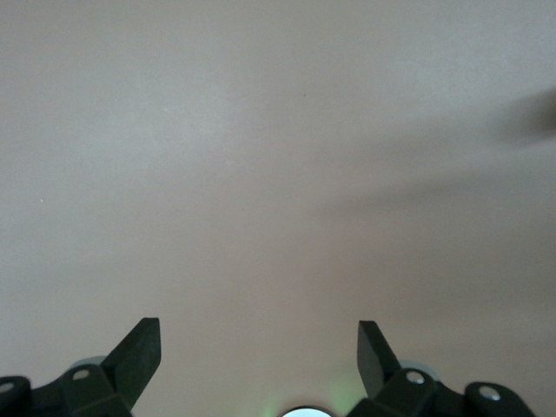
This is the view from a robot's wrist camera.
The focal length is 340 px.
The z-distance from the camera to the spot at (430,348) is sixty-seven centimetres.
The spot at (423,27) has a depth from the camera of fifty-three centimetres.
The depth of the spot at (315,328) is sixty-six centimetres.
From the viewpoint of this photo, the spot at (237,189) is sixty centimetres away.
Measured from the camera, the closer of the spot at (142,39) and the spot at (479,274) is the spot at (142,39).
The depth of the spot at (254,82) is fifty-six centimetres.
The actual distance between the spot at (479,274) and the spot at (142,39) is close to seventy-two centimetres.
